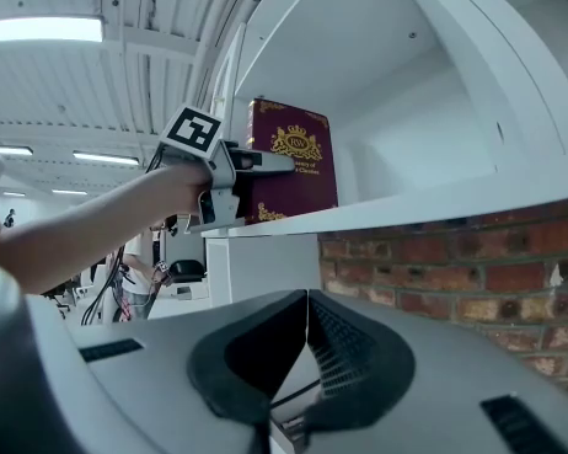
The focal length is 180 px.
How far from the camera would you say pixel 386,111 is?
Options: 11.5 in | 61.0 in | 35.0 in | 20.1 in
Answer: 11.5 in
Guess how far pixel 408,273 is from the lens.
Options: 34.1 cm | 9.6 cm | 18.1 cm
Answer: 34.1 cm
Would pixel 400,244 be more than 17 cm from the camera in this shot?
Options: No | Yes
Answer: Yes
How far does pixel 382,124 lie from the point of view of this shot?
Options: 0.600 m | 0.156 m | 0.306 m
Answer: 0.306 m
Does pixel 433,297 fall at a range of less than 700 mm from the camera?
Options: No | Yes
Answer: Yes
